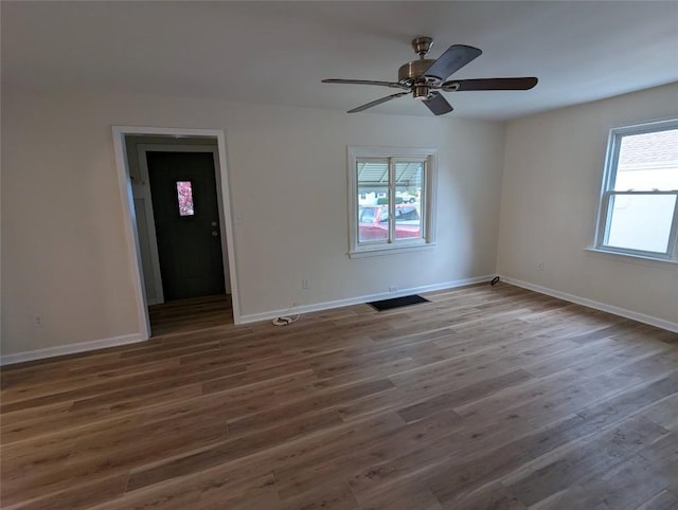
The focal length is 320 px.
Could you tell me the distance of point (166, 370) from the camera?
2.93 m

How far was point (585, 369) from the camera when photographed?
9.00 feet

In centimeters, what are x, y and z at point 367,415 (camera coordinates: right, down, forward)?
(20, 114, 226)

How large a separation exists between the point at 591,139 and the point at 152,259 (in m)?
6.11

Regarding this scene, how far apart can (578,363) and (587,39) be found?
2.58 meters

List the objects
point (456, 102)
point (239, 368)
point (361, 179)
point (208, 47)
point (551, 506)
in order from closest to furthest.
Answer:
point (551, 506) → point (208, 47) → point (239, 368) → point (456, 102) → point (361, 179)

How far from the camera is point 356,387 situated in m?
2.59

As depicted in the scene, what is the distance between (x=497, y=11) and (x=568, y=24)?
57 centimetres

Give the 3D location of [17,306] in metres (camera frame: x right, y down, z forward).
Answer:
(-3.10, 0.50, 3.07)

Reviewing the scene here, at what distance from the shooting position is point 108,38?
6.68 feet

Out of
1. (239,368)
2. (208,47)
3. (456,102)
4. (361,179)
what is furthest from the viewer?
(361,179)

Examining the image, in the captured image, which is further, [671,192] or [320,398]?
[671,192]

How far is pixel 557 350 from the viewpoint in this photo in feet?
10.1

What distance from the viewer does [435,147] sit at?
4637 millimetres

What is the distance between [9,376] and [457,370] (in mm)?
4024

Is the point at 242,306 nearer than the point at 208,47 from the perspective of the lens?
No

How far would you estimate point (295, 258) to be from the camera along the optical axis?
4070mm

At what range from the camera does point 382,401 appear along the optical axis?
2.41 meters

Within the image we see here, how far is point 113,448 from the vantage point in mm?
2033

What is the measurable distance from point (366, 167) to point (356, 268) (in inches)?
54.8

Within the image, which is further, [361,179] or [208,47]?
[361,179]

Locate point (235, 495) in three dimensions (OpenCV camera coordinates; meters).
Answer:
(-0.54, 1.27, 1.68)

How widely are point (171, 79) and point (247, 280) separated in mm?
2178
